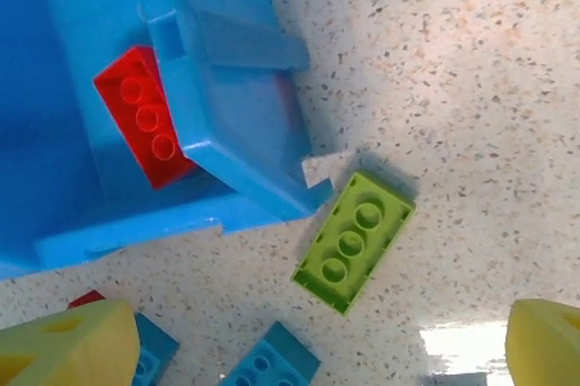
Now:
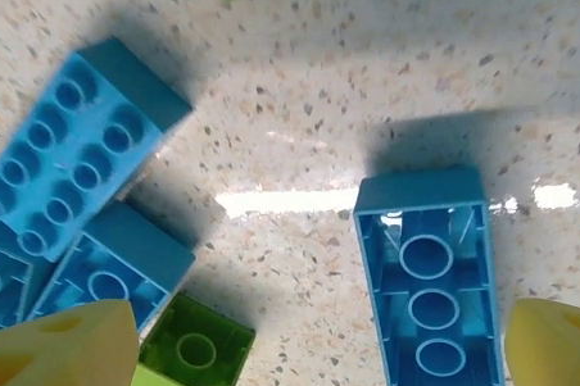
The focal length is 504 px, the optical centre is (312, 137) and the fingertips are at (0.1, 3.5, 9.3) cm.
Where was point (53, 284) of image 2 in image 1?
out of view
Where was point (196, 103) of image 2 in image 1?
[322, 358]
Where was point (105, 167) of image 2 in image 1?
out of view
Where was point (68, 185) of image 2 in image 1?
out of view
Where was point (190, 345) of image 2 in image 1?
out of view
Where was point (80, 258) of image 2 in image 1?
out of view
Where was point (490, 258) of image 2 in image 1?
out of view
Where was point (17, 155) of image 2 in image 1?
out of view
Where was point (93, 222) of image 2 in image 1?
out of view
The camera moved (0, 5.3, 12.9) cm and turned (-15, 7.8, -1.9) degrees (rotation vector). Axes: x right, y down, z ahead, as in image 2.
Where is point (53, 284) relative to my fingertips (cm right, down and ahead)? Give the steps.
Same point in image 1: out of view, so can't triangulate
Depth by eye: about 14.9 cm
Right of the camera = (x - centre x) * depth / focal length = (53 - 312) * 14.9 / 504 = -7.7 cm
Down from the camera = (y - centre y) * depth / focal length = (284 - 137) * 14.9 / 504 = 4.3 cm
Offset = (right, down, depth) - fingertips = (-7.7, 4.3, 14.9) - (0.1, 3.5, 9.3) = (-7.8, 0.8, 5.6) cm
Between the fingers? no
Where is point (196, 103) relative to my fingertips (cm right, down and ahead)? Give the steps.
Same point in image 1: (322, 358)
Lens distortion: small
With the camera's turn undone = (322, 358) rotated by (15, -7.8, 1.9) degrees = (250, 214)
Disparity in y = 214 - 103 = 111 px
Pixels from centre = 214 - 137 = 77 px
Depth = (focal length * move down - pixels from centre * move ahead) / disparity = (504 * 5.3 - 77 * 12.9) / 111 = (2671.2 - 993.3) / 111 = 1677.9 / 111 = 15.1 cm
Right of the camera = (x - centre x) * depth / focal length = (196 - 312) * 15.1 / 504 = -3.5 cm
Down from the camera = (y - centre y) * depth / focal length = (103 - 137) * 15.1 / 504 = -1.0 cm
Offset = (right, down, depth) - fingertips = (-3.5, -1.0, 15.1) - (0.1, 3.5, 9.3) = (-3.6, -4.5, 5.8) cm
Between the fingers? no
